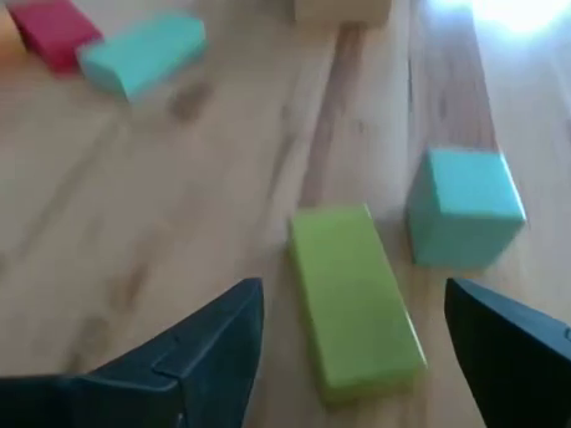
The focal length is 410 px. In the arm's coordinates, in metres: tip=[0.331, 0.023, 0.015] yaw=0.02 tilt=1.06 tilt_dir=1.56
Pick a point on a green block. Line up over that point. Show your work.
Green block: at (370, 360)
Where the gripper would land: (356, 314)
Gap right in the image ≈ 0.004 m
Gap up in the image ≈ -0.013 m
Image right, in the arm's axes = (cos(yaw), sin(yaw)) = (cos(0.02), sin(0.02)) = (1.000, 0.020)
Image up, in the arm's axes = (-sin(yaw), cos(yaw)) = (-0.020, 1.000)
Move = gap right × image right + gap up × image up = 0.004 × (1.000, 0.020) + (-0.013) × (-0.020, 1.000) = (0.004, -0.013) m
New position = tip + move = (0.331, 0.023) + (0.004, -0.013) = (0.335, 0.010) m
Distance to move = √(0.004² + (-0.013)²) = 0.014 m
Lined up already (within 0.02 m)? 0.014 < 0.02, so yes
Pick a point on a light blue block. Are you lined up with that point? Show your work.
Light blue block: at (467, 218)
Where the gripper would land: (356, 314)
Gap right in the image ≈ 0.036 m
Gap up in the image ≈ 0.029 m
Image right, in the arm's axes = (cos(yaw), sin(yaw)) = (cos(0.02), sin(0.02)) = (1.000, 0.020)
Image up, in the arm's axes = (-sin(yaw), cos(yaw)) = (-0.020, 1.000)
Move = gap right × image right + gap up × image up = 0.036 × (1.000, 0.020) + 0.029 × (-0.020, 1.000) = (0.035, 0.030) m
New position = tip + move = (0.331, 0.023) + (0.035, 0.030) = (0.366, 0.053) m
Distance to move = √(0.035² + 0.030²) = 0.046 m
Lined up (within 0.02 m)? 0.046 ≥ 0.02, so no
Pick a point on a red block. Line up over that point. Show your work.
Red block: at (57, 30)
Where the gripper would land: (356, 314)
Gap right in the image ≈ -0.147 m
Gap up in the image ≈ 0.153 m
Image right, in the arm's axes = (cos(yaw), sin(yaw)) = (cos(0.02), sin(0.02)) = (1.000, 0.020)
Image up, in the arm's axes = (-sin(yaw), cos(yaw)) = (-0.020, 1.000)
Move = gap right × image right + gap up × image up = -0.147 × (1.000, 0.020) + 0.153 × (-0.020, 1.000) = (-0.150, 0.150) m
New position = tip + move = (0.331, 0.023) + (-0.150, 0.150) = (0.181, 0.173) m
Distance to move = √((-0.150)² + 0.150²) = 0.212 m
Lined up already (within 0.02 m)? 0.212 ≥ 0.02, so no
